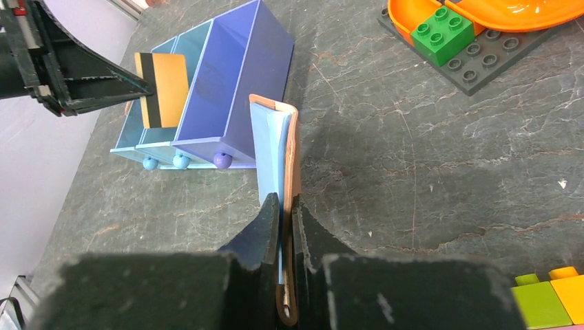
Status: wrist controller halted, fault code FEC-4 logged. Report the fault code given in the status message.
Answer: FEC-4
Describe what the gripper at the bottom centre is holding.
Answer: a thin, folded light blue and brown item
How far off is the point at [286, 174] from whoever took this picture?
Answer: 5.2 inches
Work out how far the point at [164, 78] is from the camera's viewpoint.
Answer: 13.3 inches
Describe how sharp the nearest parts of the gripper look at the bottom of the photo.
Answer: The nearest dark gripper parts at the bottom are blurry and out of focus.
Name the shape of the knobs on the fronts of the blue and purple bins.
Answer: round, ball-like
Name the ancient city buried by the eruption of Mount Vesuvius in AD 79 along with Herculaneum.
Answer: Pompeii
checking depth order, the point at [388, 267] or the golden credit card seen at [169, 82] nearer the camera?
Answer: the point at [388, 267]
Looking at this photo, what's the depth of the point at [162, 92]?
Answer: 13.3 inches
